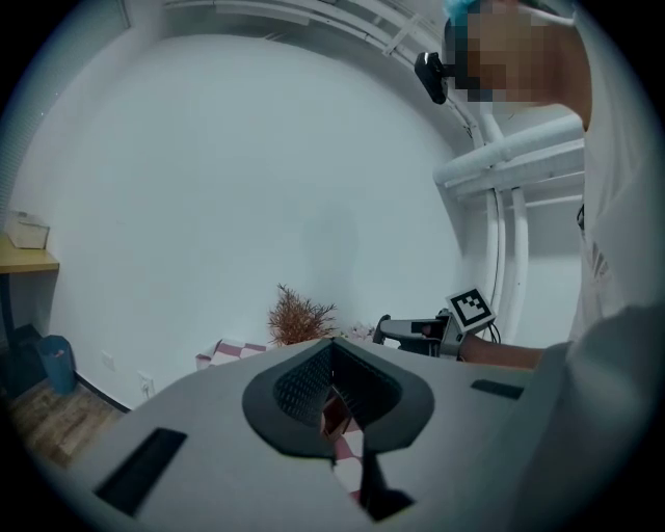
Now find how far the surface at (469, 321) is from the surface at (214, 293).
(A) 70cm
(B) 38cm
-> (A)
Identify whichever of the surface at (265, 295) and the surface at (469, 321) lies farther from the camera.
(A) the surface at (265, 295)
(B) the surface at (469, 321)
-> (A)
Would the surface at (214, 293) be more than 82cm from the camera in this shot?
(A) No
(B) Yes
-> (A)
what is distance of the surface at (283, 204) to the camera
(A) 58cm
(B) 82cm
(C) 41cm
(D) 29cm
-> (A)
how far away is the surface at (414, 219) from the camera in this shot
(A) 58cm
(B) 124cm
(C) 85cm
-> (C)
